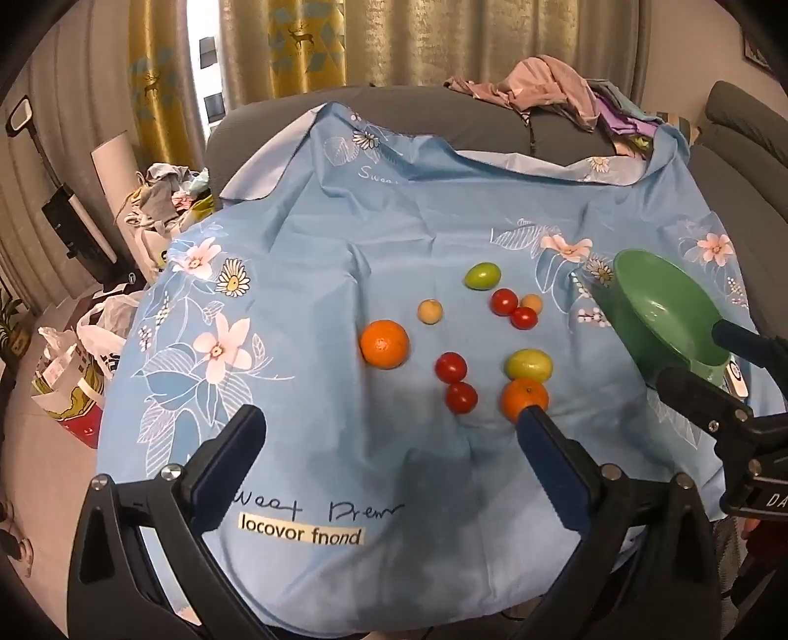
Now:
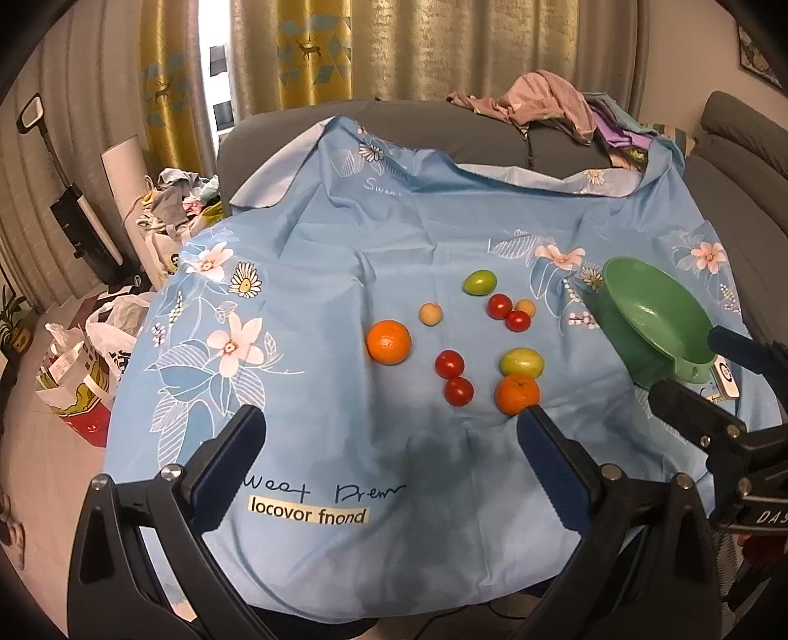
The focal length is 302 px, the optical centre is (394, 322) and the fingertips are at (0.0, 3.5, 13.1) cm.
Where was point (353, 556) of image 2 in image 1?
[349, 575]
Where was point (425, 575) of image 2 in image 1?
[424, 592]
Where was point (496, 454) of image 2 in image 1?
[502, 467]
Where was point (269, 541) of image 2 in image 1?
[260, 559]
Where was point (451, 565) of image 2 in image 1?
[453, 582]
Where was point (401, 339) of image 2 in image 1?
[397, 341]
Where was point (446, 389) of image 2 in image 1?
[448, 395]
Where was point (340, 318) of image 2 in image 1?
[332, 318]
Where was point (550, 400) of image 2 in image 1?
[559, 407]
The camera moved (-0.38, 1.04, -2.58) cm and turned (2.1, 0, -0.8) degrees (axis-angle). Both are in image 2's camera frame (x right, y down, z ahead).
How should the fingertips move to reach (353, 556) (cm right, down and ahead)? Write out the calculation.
Same point in image 1: (349, 575)
Lens distortion: too large to triangulate
Depth by eye ≈ 17.3 cm
Right of the camera ≈ -3.0 cm
Down from the camera ≈ 17.4 cm
From the fingertips = (right, down, depth) - fingertips = (-3.0, 17.4, 17.3) - (0.0, 3.5, 13.1) = (-3.0, 13.9, 4.2) cm
Between the fingers? no
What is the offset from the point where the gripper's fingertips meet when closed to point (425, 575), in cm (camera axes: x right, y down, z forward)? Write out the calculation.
Same point in image 1: (424, 592)
Lens distortion: too large to triangulate
Depth by eye ≈ 16.5 cm
Right of the camera ≈ 2.3 cm
Down from the camera ≈ 18.9 cm
From the fingertips = (right, down, depth) - fingertips = (2.3, 18.9, 16.5) - (0.0, 3.5, 13.1) = (2.3, 15.4, 3.4) cm
Between the fingers? no
